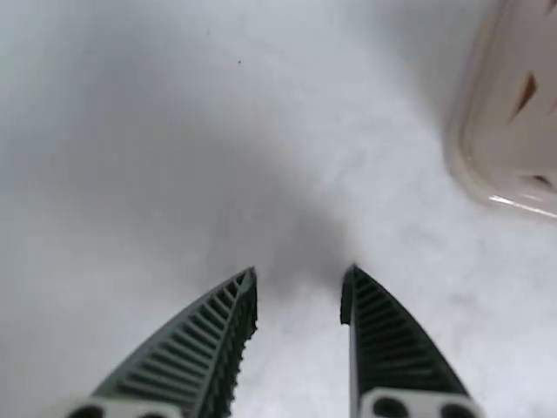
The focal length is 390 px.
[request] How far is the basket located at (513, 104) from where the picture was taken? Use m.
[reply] Somewhere near 0.098 meters.
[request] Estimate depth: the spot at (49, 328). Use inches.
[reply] The depth is 5.6 inches.
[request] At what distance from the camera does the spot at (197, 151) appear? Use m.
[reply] The depth is 0.131 meters.
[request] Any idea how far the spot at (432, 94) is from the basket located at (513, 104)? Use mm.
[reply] I get 32 millimeters.
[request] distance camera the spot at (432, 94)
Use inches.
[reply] That's 5.0 inches.
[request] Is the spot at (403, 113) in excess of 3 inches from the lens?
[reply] yes
